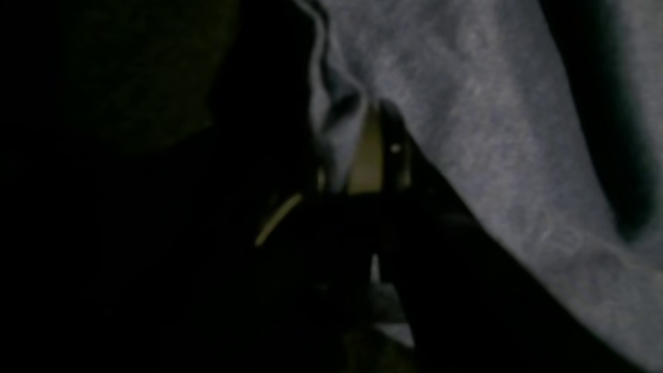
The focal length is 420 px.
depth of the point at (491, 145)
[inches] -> about 5.6 in
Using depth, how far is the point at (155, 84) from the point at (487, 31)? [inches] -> about 4.2 in
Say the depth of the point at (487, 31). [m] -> about 0.141 m
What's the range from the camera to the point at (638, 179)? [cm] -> about 16.7 cm
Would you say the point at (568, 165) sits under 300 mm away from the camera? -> yes
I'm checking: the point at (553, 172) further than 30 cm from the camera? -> no
